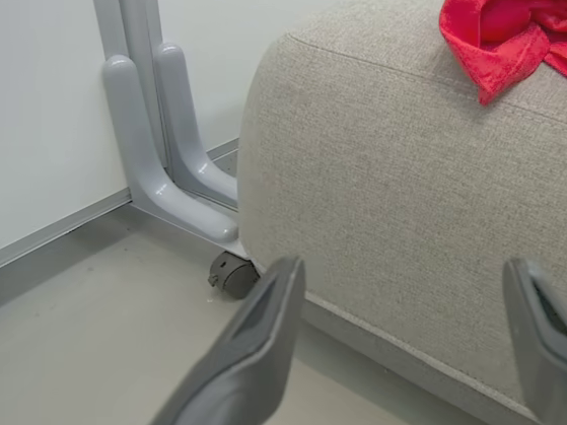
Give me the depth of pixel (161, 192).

It's about 0.628 m away.

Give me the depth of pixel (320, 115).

It's about 0.366 m away.

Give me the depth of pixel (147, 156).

It's about 0.629 m away.

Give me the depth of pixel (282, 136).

It's about 0.393 m away.

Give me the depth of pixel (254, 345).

It's about 0.086 m away.

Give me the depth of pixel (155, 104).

It's about 0.628 m away.

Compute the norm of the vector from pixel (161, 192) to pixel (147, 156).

About 0.044 m.

